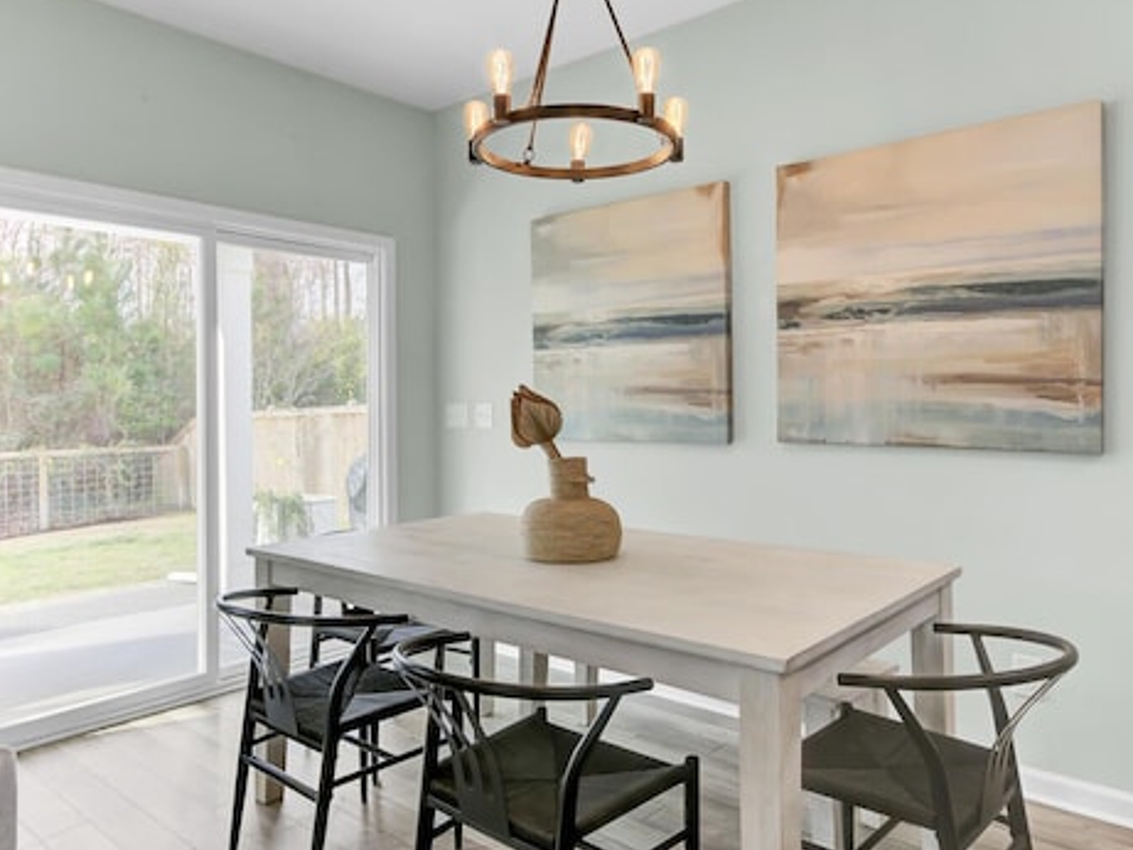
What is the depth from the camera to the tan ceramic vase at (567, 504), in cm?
217.0
